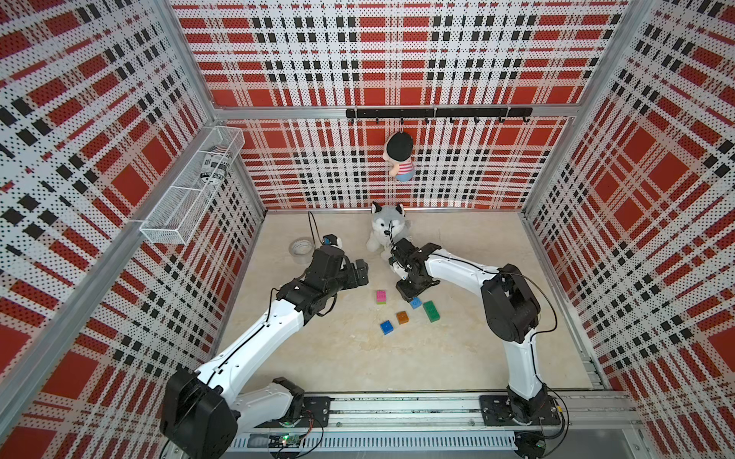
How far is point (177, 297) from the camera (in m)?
0.77
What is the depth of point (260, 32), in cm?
75.7
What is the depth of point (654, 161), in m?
0.69
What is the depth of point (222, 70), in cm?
83.4
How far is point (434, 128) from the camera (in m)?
0.99
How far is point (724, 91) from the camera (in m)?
0.55
